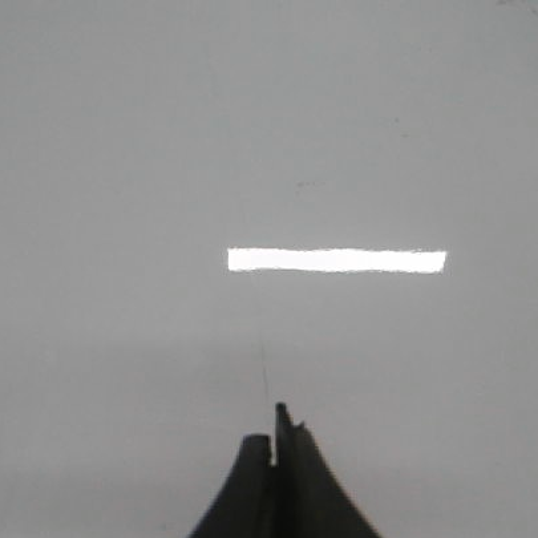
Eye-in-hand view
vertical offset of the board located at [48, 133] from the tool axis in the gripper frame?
3.6 centimeters up

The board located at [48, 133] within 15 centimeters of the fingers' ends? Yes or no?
No

